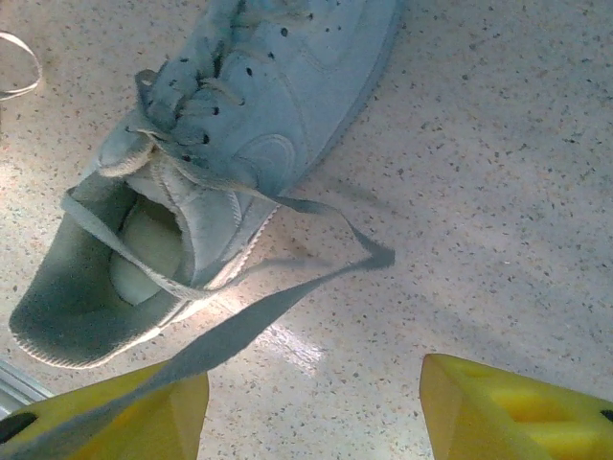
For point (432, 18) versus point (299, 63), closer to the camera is point (299, 63).
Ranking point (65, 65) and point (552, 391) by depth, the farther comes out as point (65, 65).
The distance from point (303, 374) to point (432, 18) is 249 millimeters.
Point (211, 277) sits 190 millimeters from the camera.
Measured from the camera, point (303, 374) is 271 millimeters away.
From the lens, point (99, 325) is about 184 millimeters away.
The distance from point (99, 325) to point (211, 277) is 59 millimeters.
